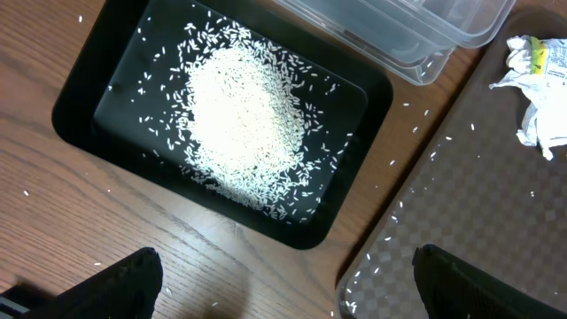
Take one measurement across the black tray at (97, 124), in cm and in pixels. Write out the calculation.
True size ~ 27.6 cm
Edges: (88, 38), (360, 165)
Apparent size = sqrt((360 - 88)**2 + (165 - 38)**2) = 300 px
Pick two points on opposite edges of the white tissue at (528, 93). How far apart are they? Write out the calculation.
True size ~ 11.7 cm
Edges: (528, 36), (528, 145)
Apparent size = 145 - 36 = 109 px
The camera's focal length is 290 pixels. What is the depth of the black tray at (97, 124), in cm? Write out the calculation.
Distance from the camera = focal length * true size / apparent size = 290 * 27.6 / 300 = 26.7 cm
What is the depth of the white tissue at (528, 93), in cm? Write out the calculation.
Distance from the camera = focal length * true size / apparent size = 290 * 11.7 / 109 = 31.1 cm
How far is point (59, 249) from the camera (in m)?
0.293
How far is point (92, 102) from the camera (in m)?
0.280
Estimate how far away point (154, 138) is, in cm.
29.3
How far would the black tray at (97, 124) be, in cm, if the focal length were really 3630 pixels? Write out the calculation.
Distance from the camera = focal length * true size / apparent size = 3630 * 27.6 / 300 = 334.0 cm
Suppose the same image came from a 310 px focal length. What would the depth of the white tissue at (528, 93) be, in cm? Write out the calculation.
Distance from the camera = focal length * true size / apparent size = 310 * 11.7 / 109 = 33.3 cm
